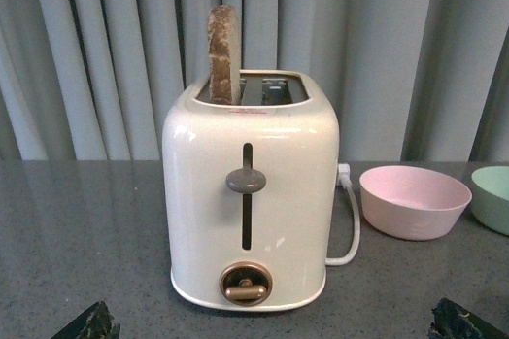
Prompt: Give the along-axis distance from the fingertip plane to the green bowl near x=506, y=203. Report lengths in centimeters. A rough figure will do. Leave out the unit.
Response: 28

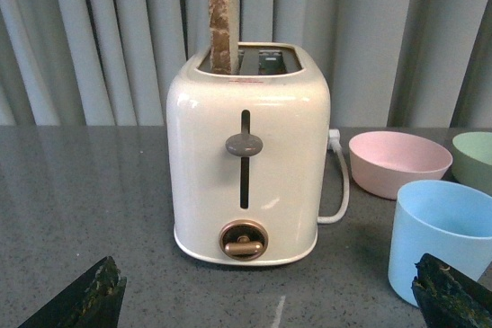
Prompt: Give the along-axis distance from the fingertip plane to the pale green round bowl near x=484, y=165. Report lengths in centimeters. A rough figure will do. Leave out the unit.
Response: 28

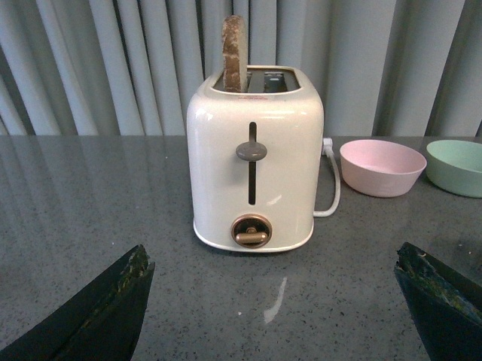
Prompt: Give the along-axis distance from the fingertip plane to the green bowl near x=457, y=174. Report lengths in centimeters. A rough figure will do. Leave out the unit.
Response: 28

